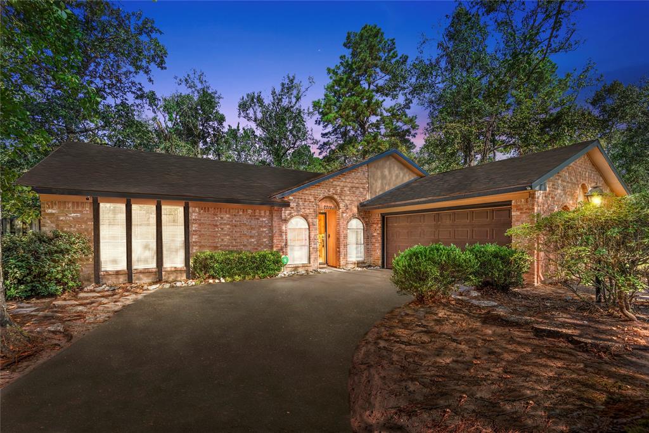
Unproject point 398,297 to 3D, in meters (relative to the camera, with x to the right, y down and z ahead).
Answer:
(1.93, 2.11, 7.46)

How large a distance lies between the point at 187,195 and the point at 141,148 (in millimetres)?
14936

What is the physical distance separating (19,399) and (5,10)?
624cm

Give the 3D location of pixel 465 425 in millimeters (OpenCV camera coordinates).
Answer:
(1183, 1750, 2412)

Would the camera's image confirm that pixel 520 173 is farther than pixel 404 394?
Yes

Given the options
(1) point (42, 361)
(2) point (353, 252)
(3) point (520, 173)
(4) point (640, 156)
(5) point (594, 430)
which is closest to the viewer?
(5) point (594, 430)

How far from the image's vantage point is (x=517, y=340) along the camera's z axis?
413 cm

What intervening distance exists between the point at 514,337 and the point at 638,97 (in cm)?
2873

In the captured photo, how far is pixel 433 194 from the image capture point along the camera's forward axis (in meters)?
11.3

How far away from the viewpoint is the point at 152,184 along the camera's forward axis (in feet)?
33.2

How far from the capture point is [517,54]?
21344 millimetres

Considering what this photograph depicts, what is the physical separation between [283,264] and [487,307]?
7.31m

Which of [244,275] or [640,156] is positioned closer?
[244,275]

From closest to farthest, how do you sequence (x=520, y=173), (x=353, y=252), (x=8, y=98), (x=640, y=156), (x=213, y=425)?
(x=213, y=425) → (x=8, y=98) → (x=520, y=173) → (x=353, y=252) → (x=640, y=156)

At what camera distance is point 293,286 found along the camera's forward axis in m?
8.96

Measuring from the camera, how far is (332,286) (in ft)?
29.7

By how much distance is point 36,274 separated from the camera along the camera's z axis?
7.37 metres

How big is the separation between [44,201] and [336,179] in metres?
10.1

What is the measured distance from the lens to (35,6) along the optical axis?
217 inches

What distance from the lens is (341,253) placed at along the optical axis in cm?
1323

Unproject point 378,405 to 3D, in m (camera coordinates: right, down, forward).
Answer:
(0.56, 1.94, 2.95)

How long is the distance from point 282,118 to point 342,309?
27.5 m

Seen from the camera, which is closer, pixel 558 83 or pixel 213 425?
pixel 213 425
